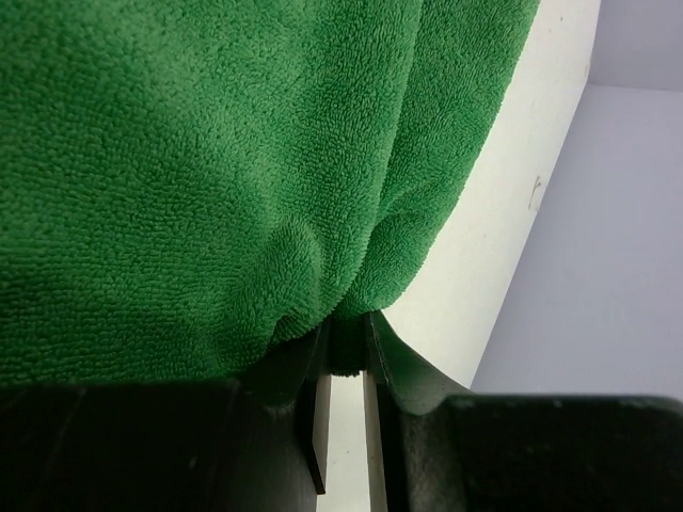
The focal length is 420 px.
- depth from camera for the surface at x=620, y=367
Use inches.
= 22.2
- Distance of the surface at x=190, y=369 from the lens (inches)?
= 3.8
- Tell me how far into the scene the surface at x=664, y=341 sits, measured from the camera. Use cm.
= 55.2
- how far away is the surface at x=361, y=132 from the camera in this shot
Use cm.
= 11.5
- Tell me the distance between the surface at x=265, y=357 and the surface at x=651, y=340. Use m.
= 0.635
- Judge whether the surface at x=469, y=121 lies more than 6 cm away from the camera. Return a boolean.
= True
